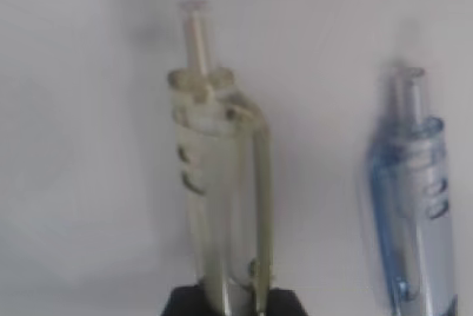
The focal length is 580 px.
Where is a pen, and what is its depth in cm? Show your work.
Position in the image: (408, 155)
Endpoints: (384, 267), (452, 262)
Size in pixels = √((452 - 384)² + (267 - 262)²) = 68 px
Actual size ≈ 1.5 cm
Depth = focal length × actual size / size in pixels = 580 × 1.5 / 68 = 12.8 cm
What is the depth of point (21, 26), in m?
0.111
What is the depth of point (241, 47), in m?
0.115
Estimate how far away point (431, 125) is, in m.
0.122
